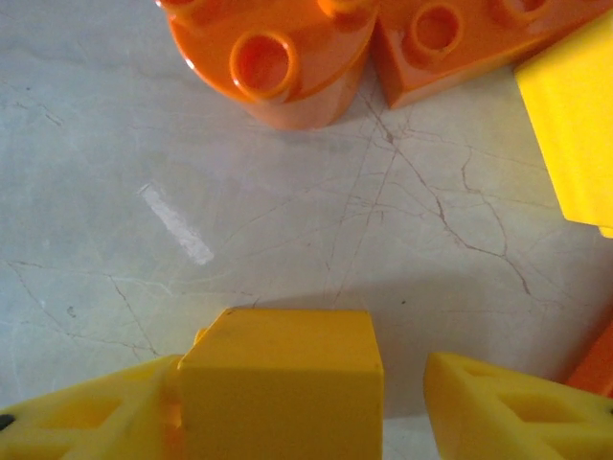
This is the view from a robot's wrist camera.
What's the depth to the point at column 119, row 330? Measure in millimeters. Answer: Around 104 mm.
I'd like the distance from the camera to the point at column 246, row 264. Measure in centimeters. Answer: Looks like 9.8 cm.
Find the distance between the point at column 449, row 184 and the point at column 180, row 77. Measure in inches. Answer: Close to 2.8 in.
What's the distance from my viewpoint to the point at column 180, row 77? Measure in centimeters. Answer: 9.3 cm.
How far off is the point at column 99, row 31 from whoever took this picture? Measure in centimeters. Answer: I'd estimate 9.3 cm.
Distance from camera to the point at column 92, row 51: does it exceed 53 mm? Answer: Yes.
